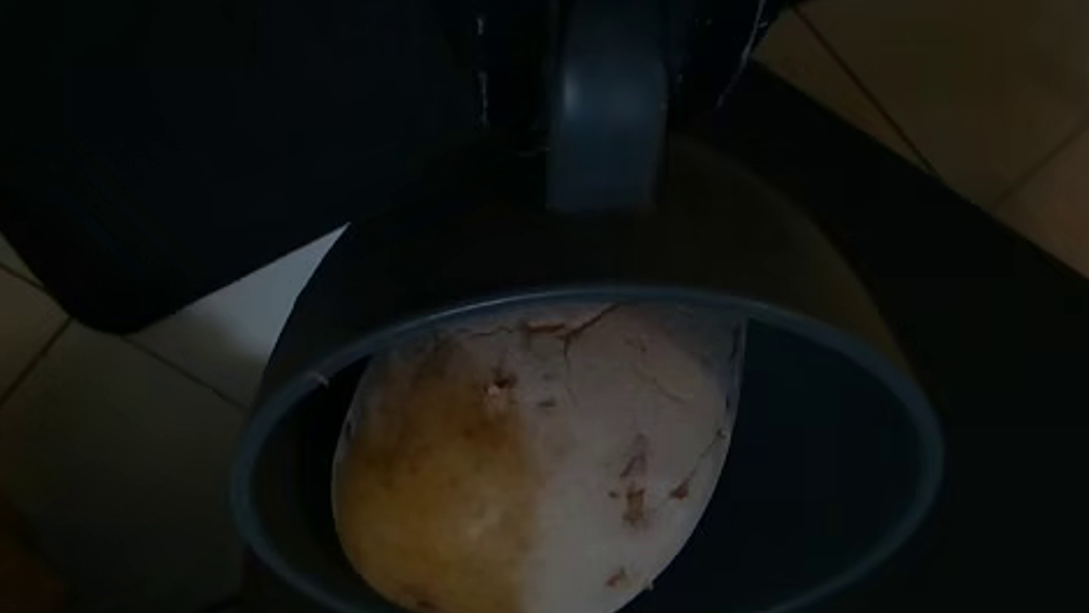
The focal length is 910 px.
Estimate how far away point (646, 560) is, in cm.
11.2
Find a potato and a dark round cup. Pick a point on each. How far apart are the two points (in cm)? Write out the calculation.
Potato: at (532, 454), depth ~ 9.9 cm
Dark round cup: at (454, 264), depth ~ 8.2 cm
Gap across the image ~ 2.2 cm
Depth gap = 9.9 - 8.2 = 1.7 cm
Total distance = sqrt(gap across the image**2 + depth gap**2) = sqrt(2.2**2 + 1.7**2) = 2.8 cm
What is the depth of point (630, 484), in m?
0.103
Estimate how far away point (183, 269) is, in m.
0.732
